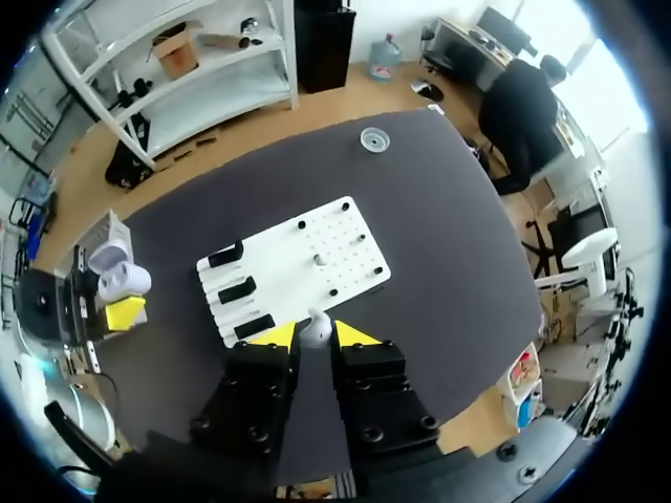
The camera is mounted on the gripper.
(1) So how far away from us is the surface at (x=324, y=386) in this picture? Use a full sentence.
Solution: The distance between the camera and the surface at (x=324, y=386) comes out to 30.7 cm.
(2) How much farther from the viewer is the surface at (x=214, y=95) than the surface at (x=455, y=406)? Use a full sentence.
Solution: Relative to the camera, the surface at (x=214, y=95) is deeper than the surface at (x=455, y=406) by 93.9 cm.
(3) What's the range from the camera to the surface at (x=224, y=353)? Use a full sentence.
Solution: The distance from the camera to the surface at (x=224, y=353) is 31.4 cm.
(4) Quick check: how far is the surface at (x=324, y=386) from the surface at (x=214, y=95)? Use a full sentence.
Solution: Between the surface at (x=324, y=386) and the surface at (x=214, y=95), the distance is 181.3 cm.
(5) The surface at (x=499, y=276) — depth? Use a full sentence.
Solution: The surface at (x=499, y=276) sits 36.1 cm from the camera.
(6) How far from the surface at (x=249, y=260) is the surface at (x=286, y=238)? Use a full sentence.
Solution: The distance from the surface at (x=286, y=238) to the surface at (x=249, y=260) is 7.2 cm.
